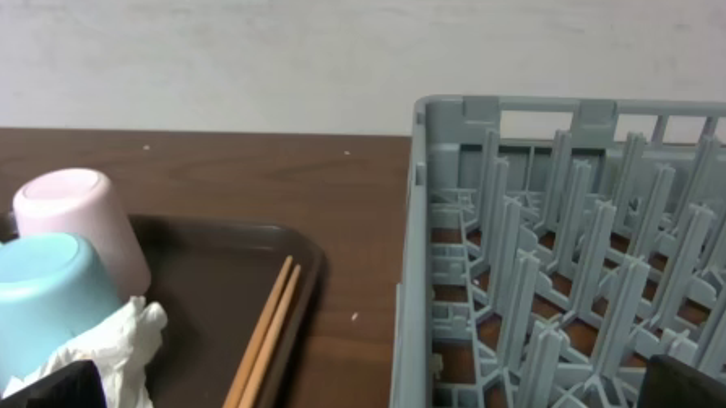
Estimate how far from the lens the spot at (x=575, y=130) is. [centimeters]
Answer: 40.0
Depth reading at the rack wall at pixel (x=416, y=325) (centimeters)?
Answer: 19.8
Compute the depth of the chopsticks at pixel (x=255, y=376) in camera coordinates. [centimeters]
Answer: 29.3
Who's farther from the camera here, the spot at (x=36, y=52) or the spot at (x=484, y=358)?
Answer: spot at (x=36, y=52)
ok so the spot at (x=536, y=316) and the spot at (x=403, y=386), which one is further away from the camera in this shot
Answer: spot at (x=536, y=316)
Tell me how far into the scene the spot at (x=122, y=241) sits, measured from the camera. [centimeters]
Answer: 34.2
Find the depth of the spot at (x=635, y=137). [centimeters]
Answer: 38.1
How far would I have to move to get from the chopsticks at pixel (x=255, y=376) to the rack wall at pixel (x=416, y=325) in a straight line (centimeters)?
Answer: 13.4
